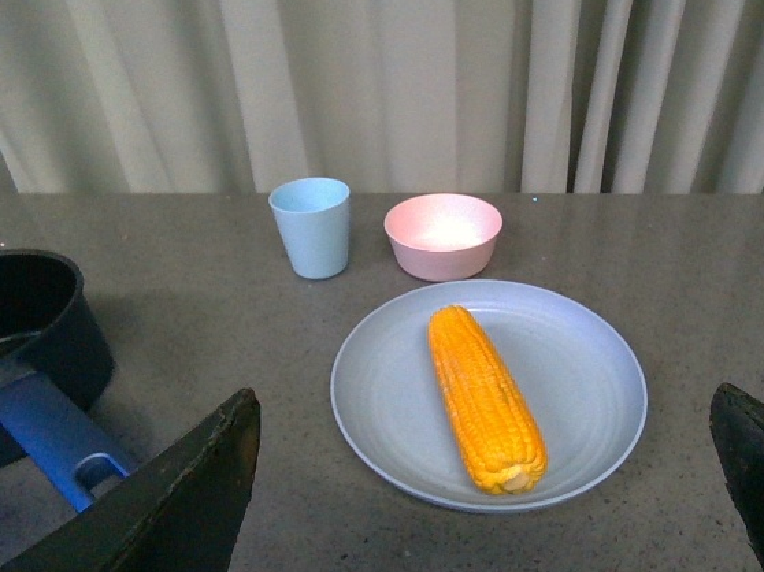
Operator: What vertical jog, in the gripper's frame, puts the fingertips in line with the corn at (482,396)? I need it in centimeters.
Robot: down: 17.7 cm
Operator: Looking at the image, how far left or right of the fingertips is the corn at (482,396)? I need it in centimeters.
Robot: right: 2.0 cm
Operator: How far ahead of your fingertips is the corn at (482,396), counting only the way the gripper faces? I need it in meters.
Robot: about 0.196 m
